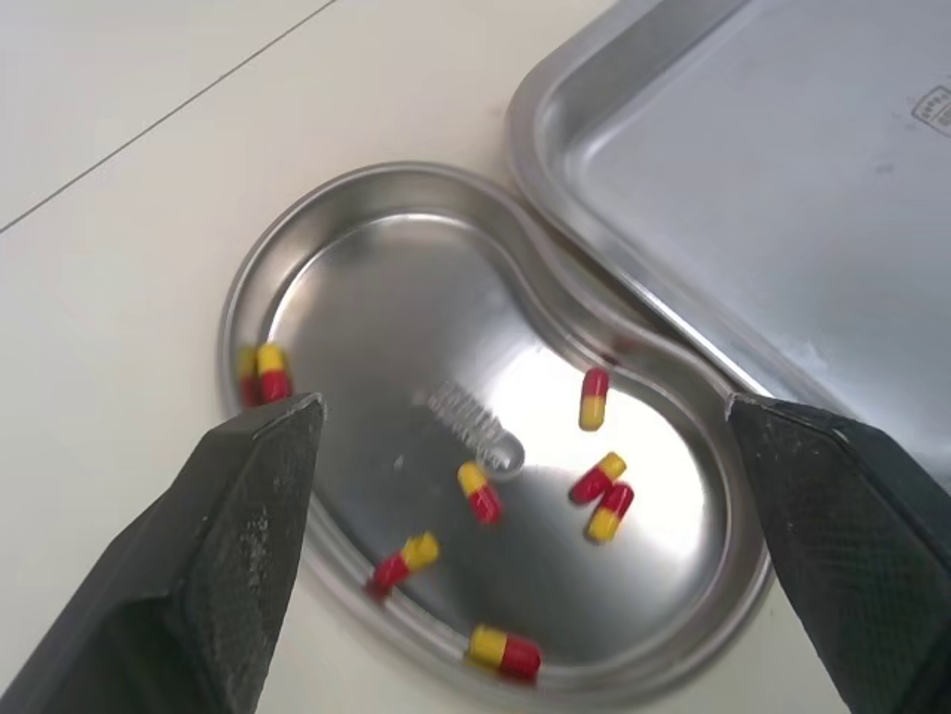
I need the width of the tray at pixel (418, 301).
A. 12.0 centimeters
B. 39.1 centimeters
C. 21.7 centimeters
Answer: A
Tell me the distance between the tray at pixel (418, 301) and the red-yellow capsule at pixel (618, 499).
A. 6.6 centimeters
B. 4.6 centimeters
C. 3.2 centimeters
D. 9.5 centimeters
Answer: D
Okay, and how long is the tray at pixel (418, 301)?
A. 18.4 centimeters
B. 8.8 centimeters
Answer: A
